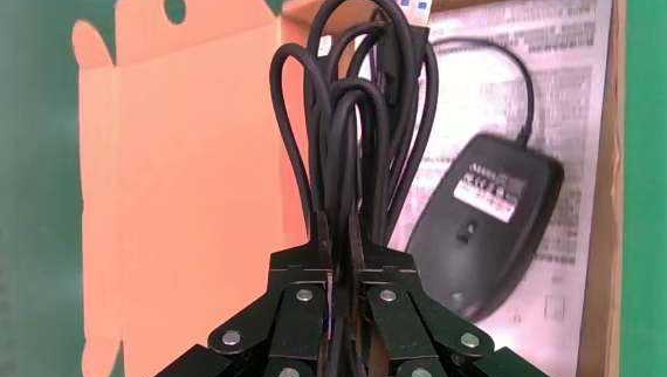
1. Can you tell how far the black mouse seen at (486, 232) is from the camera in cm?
25.9
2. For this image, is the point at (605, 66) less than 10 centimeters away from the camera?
No
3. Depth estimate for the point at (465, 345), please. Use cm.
10.5
